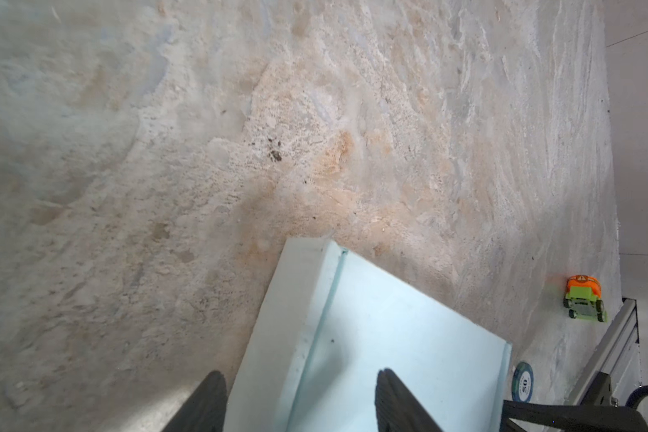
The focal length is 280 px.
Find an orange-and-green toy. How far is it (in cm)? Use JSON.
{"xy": [584, 304], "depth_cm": 32.1}
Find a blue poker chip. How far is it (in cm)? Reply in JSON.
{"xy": [523, 375], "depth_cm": 27.1}
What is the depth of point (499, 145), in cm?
25.4
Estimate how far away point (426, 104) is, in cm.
19.8
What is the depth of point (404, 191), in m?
0.18
